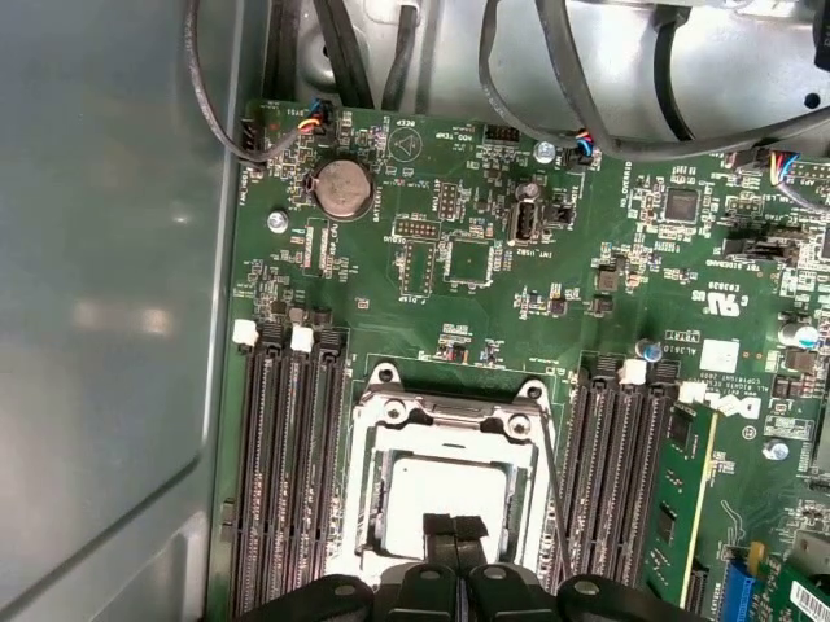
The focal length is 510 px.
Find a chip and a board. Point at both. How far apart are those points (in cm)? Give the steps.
Chip: pixel (681, 200), depth ≈ 18.4 cm
Board: pixel (424, 284), depth ≈ 19.1 cm
Gap across the image ≈ 9.8 cm
Depth gap = 19.1 - 18.4 = 0.7 cm
Straight-line distance = √(gap across the image² + depth gap²) = √(9.8² + 0.7²) = 9.8 cm
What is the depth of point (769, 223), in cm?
18.4
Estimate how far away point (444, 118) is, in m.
0.186
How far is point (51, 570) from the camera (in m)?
0.116
